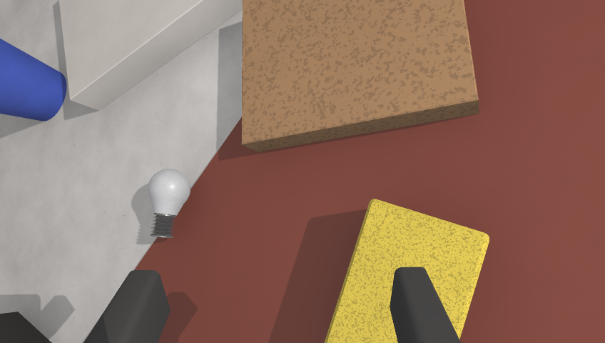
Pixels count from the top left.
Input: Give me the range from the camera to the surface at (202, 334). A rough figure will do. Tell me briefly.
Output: That's 26 cm.
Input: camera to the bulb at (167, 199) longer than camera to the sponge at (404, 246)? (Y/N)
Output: Y
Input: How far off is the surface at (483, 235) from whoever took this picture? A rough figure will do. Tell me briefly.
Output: 17 cm from the camera.
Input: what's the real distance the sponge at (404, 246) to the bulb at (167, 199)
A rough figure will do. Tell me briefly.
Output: roughly 17 cm
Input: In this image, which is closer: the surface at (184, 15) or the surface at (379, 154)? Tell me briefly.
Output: the surface at (379, 154)
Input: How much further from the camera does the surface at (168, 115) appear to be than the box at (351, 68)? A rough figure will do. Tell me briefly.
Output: 10 cm more distance.
